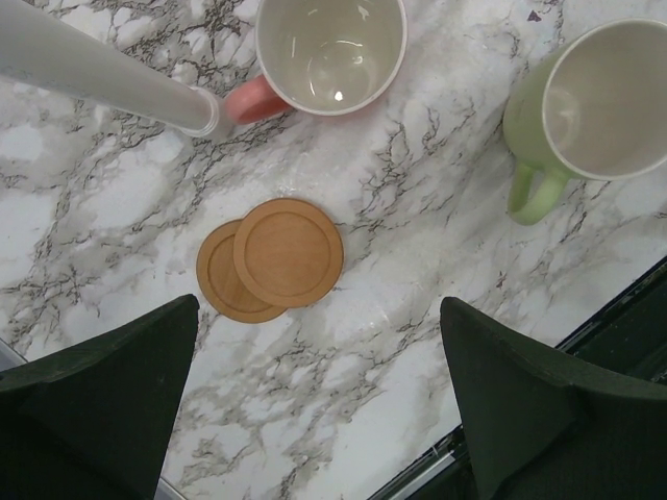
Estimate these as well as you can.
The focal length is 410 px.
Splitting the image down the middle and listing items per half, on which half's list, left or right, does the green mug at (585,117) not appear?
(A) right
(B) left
B
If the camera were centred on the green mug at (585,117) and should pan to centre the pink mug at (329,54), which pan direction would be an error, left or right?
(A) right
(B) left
A
